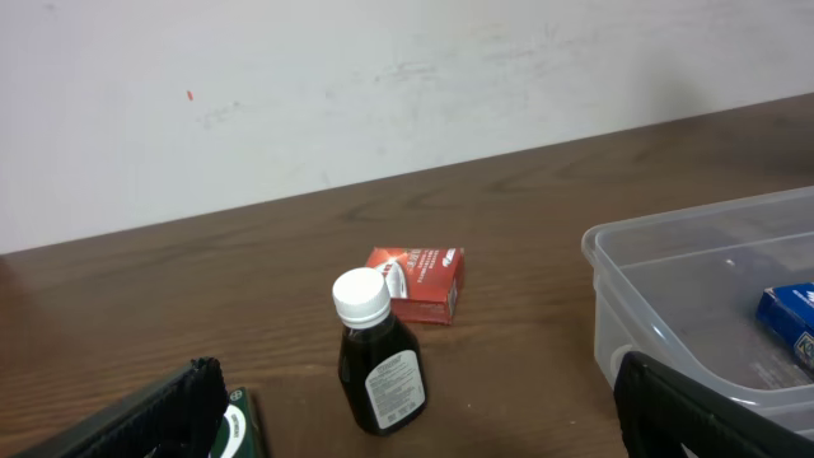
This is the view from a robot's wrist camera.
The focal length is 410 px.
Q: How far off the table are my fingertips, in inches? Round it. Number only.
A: 7
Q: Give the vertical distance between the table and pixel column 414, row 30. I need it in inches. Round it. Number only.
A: 7
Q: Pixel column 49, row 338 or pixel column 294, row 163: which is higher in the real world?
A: pixel column 294, row 163
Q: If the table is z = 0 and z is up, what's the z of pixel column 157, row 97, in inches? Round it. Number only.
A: 7
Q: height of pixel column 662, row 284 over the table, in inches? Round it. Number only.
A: 2
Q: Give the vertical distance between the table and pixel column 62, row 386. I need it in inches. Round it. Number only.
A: 0
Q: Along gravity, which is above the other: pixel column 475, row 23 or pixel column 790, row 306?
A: pixel column 475, row 23
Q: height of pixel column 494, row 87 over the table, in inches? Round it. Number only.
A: 4
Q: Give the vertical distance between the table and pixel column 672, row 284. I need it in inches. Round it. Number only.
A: 2
